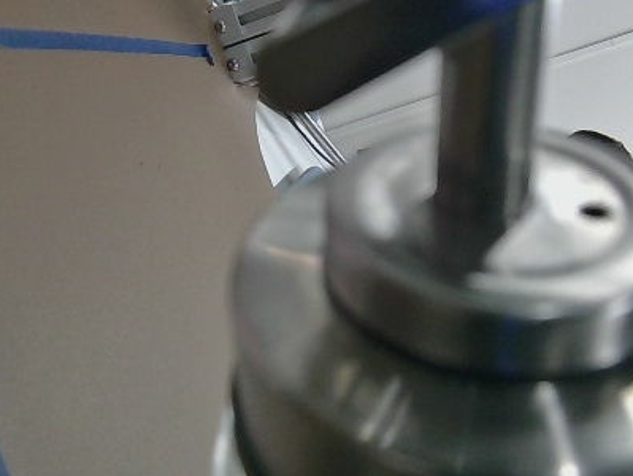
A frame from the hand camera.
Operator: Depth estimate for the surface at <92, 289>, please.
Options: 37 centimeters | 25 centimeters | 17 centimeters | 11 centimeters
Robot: 37 centimeters
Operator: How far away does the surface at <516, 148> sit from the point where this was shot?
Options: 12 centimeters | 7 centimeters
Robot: 12 centimeters
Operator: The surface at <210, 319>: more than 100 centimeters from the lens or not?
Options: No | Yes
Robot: No
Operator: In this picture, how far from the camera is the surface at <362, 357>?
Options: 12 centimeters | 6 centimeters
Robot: 12 centimeters
